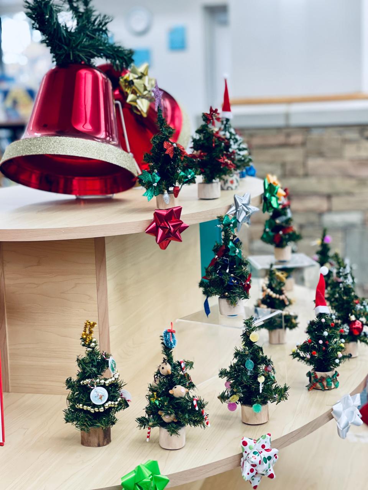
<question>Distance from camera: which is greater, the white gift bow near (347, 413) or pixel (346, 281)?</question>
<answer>pixel (346, 281)</answer>
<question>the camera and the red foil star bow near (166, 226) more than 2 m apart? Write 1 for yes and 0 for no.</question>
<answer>0</answer>
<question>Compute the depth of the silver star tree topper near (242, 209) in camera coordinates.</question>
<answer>1.58 m</answer>
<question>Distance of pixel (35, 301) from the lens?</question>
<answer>1.58 m</answer>
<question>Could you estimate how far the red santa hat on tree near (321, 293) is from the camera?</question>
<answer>1.55 m</answer>
